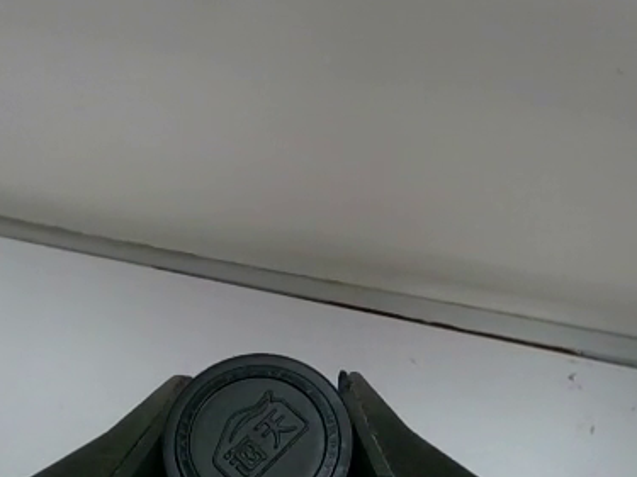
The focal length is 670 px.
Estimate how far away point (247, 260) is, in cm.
61.0
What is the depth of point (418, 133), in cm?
43.4
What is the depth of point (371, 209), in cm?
51.1
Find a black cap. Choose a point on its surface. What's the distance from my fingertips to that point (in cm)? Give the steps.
Where the fingertips would meet: at (268, 388), depth ≈ 14.9 cm
Black cap: at (257, 433), depth ≈ 10.4 cm
Forward = object depth - fingertip depth = 10.4 - 14.9 = -4.5 cm
Right of the fingertips ≈ 0.0 cm
Down from the fingertips ≈ 0.1 cm
Distance = sqrt(forward^2 + right^2 + down^2) = sqrt((-4.5)^2 + 0.0^2 + 0.1^2) = 4.5 cm
